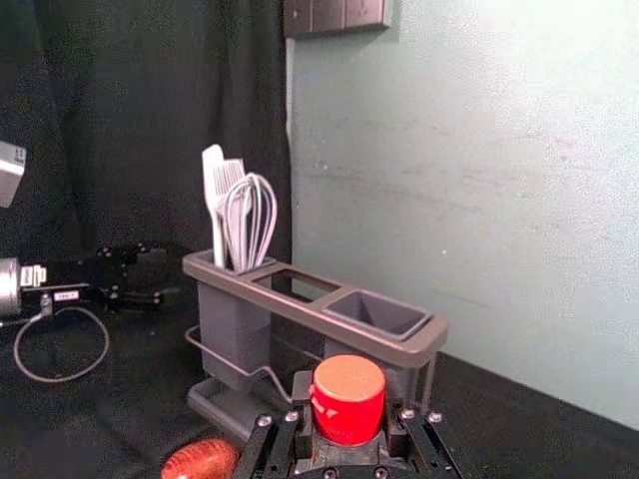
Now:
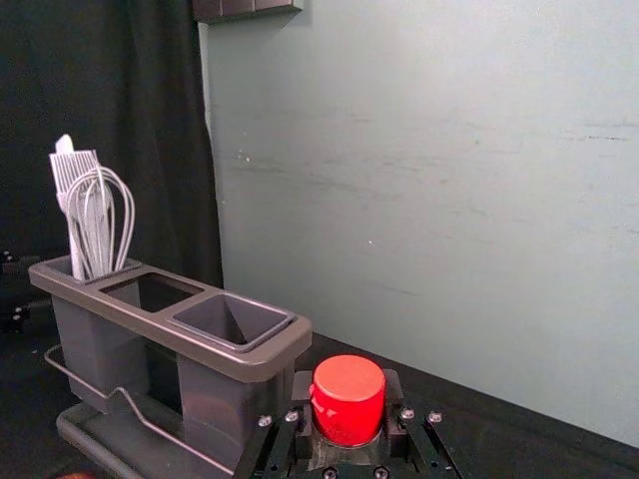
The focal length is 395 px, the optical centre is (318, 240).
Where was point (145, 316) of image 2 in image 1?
[302, 306]
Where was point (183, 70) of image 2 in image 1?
[270, 82]
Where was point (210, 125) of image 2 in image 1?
[290, 133]
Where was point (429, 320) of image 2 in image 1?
[501, 333]
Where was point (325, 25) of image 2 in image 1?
[412, 42]
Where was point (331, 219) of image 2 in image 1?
[406, 227]
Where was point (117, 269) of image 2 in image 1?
[258, 264]
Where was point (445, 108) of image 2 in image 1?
[532, 124]
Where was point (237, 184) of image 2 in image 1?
[312, 190]
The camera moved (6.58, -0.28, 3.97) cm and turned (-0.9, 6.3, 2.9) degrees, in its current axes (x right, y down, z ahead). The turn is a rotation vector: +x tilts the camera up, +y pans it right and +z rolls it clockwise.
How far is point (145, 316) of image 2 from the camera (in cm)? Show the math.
Same point in image 1: (302, 306)
Lens distortion: small
Without the rotation = (302, 306) rotated by (0.9, -6.3, -2.9) degrees = (261, 302)
Disparity in x = 261 - 145 = 116 px
Pixels from centre = 261 - 318 = -57 px
Depth = (focal length × move right - pixels from centre × move ahead) / disparity = (395 × 6.58 - (-57) × 3.97) / 116 = (2599.1 - (-226.29)) / 116 = 2825.39 / 116 = 24.4 cm
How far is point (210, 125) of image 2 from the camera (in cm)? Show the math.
Same point in image 1: (290, 133)
Lens distortion: small
Without the rotation = (290, 133) rotated by (0.9, -6.3, -2.9) degrees = (240, 127)
Disparity in x = 240 - 210 = 30 px
Pixels from centre = 240 - 318 = -78 px
Depth = (focal length × move right - pixels from centre × move ahead) / disparity = (395 × 6.58 - (-78) × 3.97) / 30 = (2599.1 - (-309.66)) / 30 = 2908.76 / 30 = 97.0 cm
